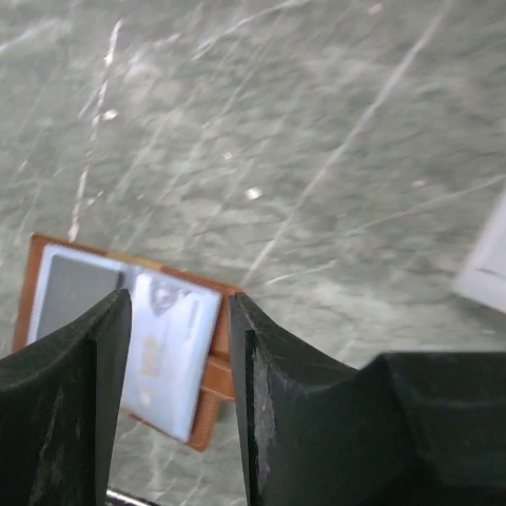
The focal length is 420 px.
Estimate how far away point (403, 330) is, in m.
0.250
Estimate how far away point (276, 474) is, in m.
0.078
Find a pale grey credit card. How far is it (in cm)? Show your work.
Location: (176, 311)
Edge pixels: (147, 420), (180, 279)
Size in the image = √((180 - 147)² + (420 - 279)²) = 145 px
True size ≈ 9.2 cm
Distance from the camera = focal length · true size / size in the image = 420 · 9.2 / 145 = 26.6 cm
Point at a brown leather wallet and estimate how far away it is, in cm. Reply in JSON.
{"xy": [215, 384], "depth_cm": 24.0}
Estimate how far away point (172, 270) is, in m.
0.265
